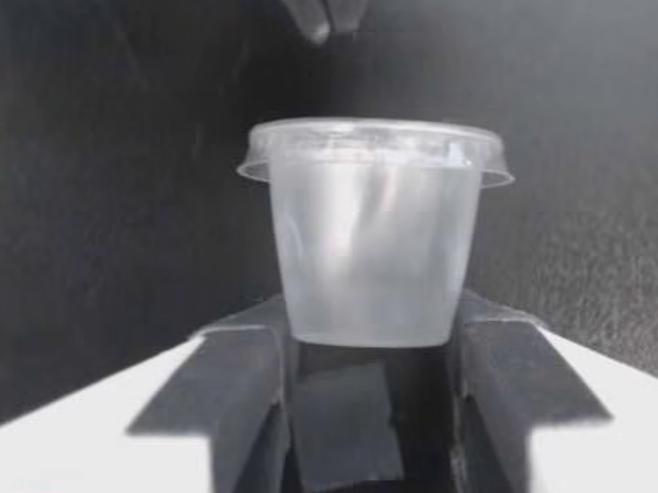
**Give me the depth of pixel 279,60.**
18.0 centimetres

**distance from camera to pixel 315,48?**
18.1 centimetres

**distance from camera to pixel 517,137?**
17.8 centimetres

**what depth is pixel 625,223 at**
17.4 centimetres

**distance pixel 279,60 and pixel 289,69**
0.3 centimetres

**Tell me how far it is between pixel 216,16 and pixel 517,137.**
6.5 centimetres

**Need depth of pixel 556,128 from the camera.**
17.9 centimetres

